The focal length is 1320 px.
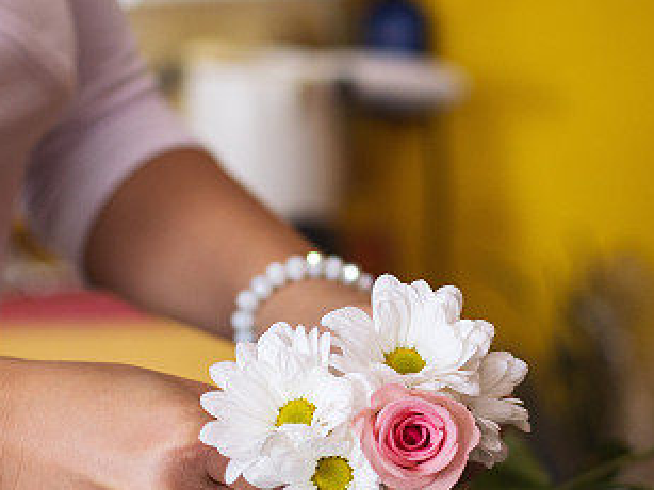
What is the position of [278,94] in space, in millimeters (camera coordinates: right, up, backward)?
(-86, 264, -2343)

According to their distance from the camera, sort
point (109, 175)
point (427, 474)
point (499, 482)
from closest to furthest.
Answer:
point (427, 474)
point (499, 482)
point (109, 175)

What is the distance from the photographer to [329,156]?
7.94 feet

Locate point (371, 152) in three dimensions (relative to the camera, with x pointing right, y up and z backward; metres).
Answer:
(0.09, 0.19, -2.73)

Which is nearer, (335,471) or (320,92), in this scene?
(335,471)

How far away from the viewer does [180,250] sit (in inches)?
37.6

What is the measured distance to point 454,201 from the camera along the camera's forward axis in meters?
2.74

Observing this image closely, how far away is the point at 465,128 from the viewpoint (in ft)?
8.93

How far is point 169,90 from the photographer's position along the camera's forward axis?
2.56 meters

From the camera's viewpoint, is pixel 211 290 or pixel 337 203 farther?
pixel 337 203

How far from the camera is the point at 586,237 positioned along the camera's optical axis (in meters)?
2.68

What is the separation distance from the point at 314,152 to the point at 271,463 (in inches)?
72.7

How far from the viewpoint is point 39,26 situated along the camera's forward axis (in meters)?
0.84

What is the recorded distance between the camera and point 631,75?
2626 millimetres

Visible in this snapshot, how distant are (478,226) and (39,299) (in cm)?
97

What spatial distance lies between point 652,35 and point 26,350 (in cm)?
135

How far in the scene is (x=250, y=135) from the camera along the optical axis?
2341mm

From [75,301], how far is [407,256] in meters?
0.81

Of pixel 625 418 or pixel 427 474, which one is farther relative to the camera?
pixel 625 418

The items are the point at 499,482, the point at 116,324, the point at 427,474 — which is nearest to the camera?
the point at 427,474

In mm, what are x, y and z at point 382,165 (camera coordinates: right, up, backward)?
(115, 164, -2732)

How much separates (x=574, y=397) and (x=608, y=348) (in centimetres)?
14

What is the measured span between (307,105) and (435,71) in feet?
1.07
